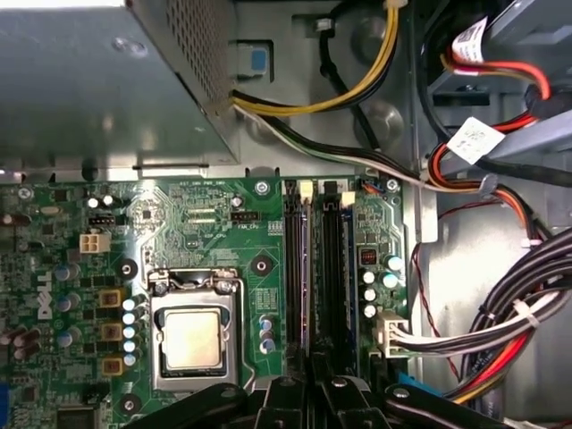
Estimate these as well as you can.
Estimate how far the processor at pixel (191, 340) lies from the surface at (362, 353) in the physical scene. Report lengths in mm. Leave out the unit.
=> 93
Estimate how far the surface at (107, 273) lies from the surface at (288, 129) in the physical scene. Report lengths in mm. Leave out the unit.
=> 128
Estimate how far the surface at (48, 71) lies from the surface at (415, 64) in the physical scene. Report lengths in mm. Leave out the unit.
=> 191
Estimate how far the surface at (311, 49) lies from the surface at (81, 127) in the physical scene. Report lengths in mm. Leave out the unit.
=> 142
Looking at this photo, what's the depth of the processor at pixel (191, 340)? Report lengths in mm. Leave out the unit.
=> 191
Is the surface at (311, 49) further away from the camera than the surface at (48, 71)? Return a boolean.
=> true
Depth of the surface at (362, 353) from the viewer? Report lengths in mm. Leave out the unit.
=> 191
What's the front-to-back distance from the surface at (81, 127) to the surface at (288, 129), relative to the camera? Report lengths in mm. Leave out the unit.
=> 66
